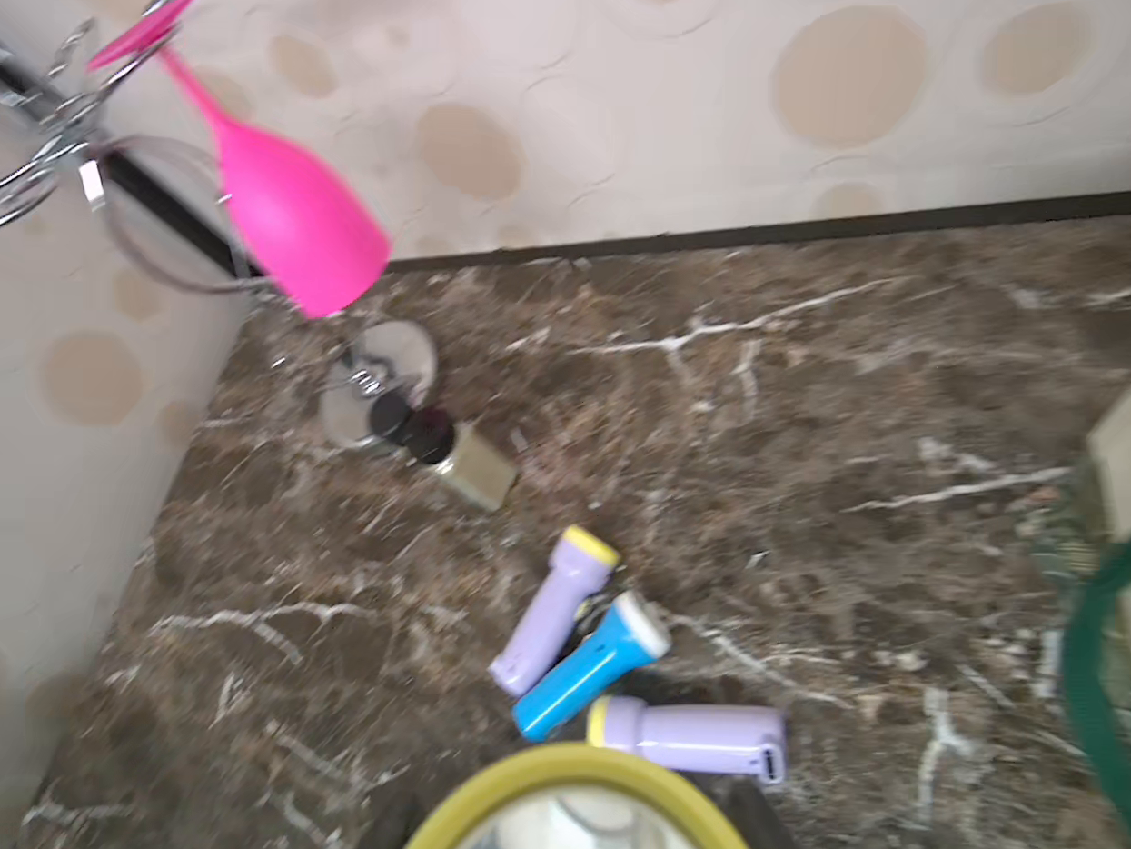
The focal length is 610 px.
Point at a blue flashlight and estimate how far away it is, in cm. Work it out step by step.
Location: (628, 642)
Opposite edges: (527, 739), (653, 613)
Span in the image = √((653 - 527)² + (739 - 613)²) = 178 px
Real span ≈ 12.0 cm
Distance = focal length × real span / span in the image = 610 × 12.0 / 178 = 41.1 cm
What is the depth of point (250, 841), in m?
0.517
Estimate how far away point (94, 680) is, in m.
0.669
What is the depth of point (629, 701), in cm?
40.4
